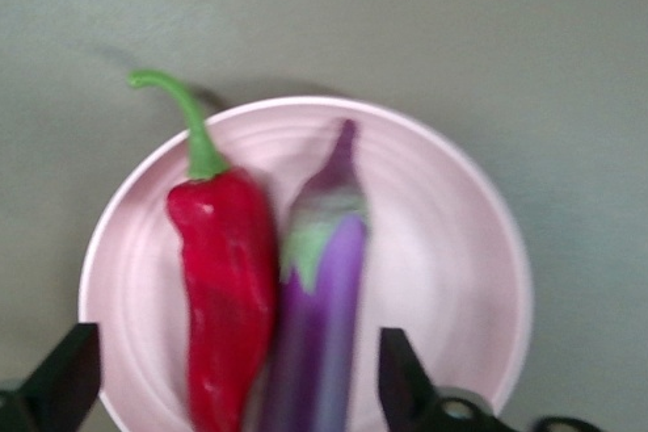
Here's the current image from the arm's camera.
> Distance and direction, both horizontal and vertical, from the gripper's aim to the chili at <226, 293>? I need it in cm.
left by 0.8, then up by 0.7
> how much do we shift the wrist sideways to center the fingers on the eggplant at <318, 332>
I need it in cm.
right by 2.9
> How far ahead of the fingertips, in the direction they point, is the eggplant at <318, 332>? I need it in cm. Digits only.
3.7
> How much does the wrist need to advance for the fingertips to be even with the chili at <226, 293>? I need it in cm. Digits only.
4.4
